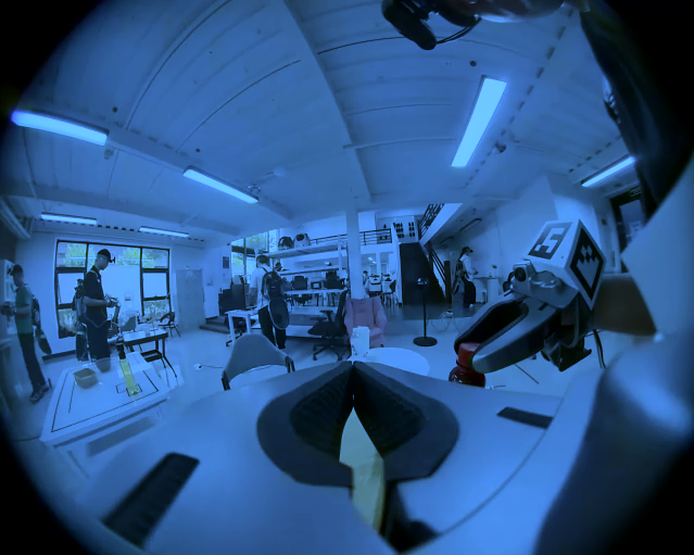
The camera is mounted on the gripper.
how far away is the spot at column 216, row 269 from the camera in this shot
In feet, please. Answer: 14.7 feet
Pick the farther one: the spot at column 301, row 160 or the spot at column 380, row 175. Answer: The spot at column 380, row 175
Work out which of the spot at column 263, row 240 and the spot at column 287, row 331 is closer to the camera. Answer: The spot at column 287, row 331
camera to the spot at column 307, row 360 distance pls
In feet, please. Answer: 7.7 feet
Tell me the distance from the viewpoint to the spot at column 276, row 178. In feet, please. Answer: 7.6 feet
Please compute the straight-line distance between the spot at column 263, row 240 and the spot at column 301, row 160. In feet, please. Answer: 13.0 feet
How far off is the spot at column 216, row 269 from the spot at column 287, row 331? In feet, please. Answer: 11.2 feet
